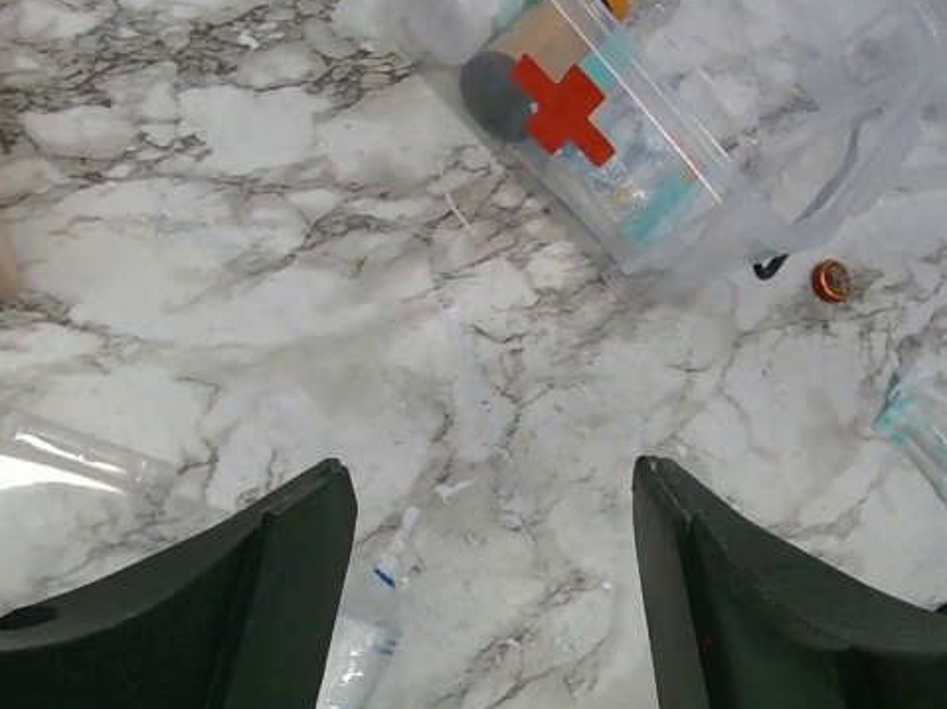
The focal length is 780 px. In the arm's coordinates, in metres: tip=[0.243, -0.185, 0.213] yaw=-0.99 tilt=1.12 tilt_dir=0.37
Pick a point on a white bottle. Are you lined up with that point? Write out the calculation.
White bottle: pixel (457, 12)
Going straight down, the gripper lands at: (318, 508)
Gap right in the image ≈ 0.043 m
Gap up in the image ≈ 0.217 m
Image right, in the arm's axes = (cos(yaw), sin(yaw)) = (cos(-0.99), sin(-0.99)) = (0.549, -0.836)
Image up, in the arm's axes = (-sin(yaw), cos(yaw)) = (0.836, 0.549)
Move = gap right · image right + gap up · image up = 0.043 · (0.549, -0.836) + 0.217 · (0.836, 0.549) = (0.205, 0.083) m
Goal = tip + move = (0.243, -0.185) + (0.205, 0.083) = (0.448, -0.102) m
Distance to move = √(0.205² + 0.083²) = 0.221 m
Lined up (within 0.02 m)? 0.221 ≥ 0.02, so no
